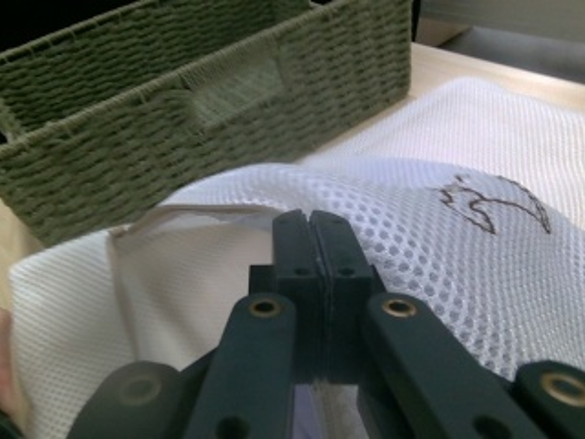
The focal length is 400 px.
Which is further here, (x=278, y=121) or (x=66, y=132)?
(x=278, y=121)

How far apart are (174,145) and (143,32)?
10.19 inches

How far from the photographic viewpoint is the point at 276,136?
35.7cm

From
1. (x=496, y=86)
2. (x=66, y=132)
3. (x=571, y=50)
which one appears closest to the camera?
(x=66, y=132)

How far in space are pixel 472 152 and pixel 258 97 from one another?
7.36 inches

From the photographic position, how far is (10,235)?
0.380 m

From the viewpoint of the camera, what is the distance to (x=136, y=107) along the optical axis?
0.278m

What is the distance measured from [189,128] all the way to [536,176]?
27.0cm

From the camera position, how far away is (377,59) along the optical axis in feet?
1.251

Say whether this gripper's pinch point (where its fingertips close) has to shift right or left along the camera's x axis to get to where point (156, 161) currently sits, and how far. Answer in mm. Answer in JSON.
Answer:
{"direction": "left", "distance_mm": 110}

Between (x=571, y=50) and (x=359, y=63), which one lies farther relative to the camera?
(x=571, y=50)

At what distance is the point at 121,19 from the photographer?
0.461 m

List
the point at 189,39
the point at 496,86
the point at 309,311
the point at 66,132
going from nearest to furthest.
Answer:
the point at 309,311 < the point at 66,132 < the point at 496,86 < the point at 189,39

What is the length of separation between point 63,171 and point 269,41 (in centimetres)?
18.3

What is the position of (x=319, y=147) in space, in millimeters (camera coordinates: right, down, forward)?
(25, -70, 389)

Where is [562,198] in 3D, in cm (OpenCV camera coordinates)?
(19.2, -1.5, 29.2)

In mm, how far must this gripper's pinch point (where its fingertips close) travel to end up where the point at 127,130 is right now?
222

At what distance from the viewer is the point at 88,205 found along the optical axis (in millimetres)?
294

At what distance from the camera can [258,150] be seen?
354 mm

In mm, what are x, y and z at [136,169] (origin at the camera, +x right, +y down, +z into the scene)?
(-121, -39, 301)

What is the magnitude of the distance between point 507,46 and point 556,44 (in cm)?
17.7

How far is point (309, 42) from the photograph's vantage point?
333mm

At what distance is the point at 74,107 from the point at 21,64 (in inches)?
2.69

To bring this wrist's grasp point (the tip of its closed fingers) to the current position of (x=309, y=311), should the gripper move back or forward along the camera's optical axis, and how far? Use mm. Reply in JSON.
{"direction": "back", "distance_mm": 33}

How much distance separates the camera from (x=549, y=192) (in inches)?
11.73

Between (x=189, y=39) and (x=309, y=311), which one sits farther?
(x=189, y=39)

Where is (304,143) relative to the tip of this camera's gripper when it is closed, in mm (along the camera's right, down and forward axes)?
(8, -78, 264)
